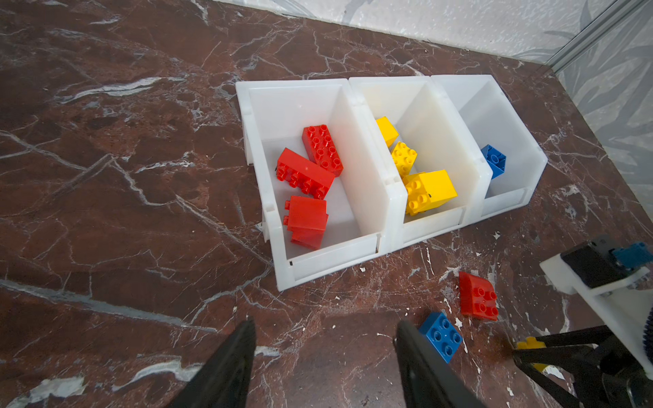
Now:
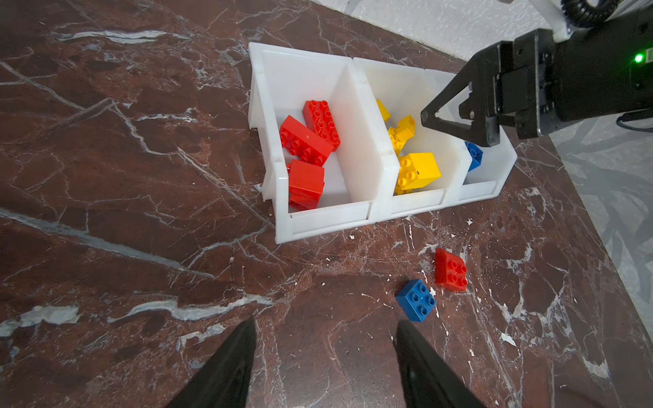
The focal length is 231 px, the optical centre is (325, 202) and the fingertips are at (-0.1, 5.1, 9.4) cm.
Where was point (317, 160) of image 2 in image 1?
[318, 192]
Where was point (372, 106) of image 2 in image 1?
[372, 129]
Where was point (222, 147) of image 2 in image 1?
[221, 188]
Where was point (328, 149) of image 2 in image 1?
[329, 179]
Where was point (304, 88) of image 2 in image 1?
[299, 116]
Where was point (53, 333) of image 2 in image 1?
[60, 407]
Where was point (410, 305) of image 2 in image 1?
[432, 345]
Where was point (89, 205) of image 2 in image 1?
[92, 267]
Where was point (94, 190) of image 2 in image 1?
[96, 251]
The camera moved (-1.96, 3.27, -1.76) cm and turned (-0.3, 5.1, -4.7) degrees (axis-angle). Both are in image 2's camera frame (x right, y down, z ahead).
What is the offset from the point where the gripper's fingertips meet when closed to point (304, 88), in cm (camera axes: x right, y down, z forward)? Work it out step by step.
Match in image 1: (299, 116)
Lens distortion: small, but non-square pixels can throw off triangulation
Depth by eye ~ 28.5 cm
Right of the camera ~ -2.7 cm
Down from the camera ~ -13.2 cm
Offset = (right, down, depth) - fingertips = (-2.7, -13.2, 28.5) - (-0.1, 5.1, 9.4) = (-2.6, -18.3, 19.1) cm
Between the fingers? no
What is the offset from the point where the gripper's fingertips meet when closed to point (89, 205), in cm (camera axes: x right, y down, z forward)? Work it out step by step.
Match in image 1: (92, 267)
Lens distortion: small
Without the rotation = (92, 267) rotated by (0.3, -5.1, 4.7) degrees = (41, 250)
Shift in x = 41 - 89 = -48 px
Pixels from centre = 41 - 325 = -284 px
Depth = (focal length * move right - pixels from centre * move ahead) / shift = (231 * (-1.96) - (-284) * (-1.76)) / (-48) = (-452.76 - 499.84) / (-48) = -952.6 / (-48) = 19.8 cm
Right of the camera ~ -20.4 cm
Down from the camera ~ 0.2 cm
Offset = (right, down, depth) - fingertips = (-20.4, 0.2, 19.8) - (-0.1, 5.1, 9.4) = (-20.3, -4.9, 10.4) cm
Between the fingers? no
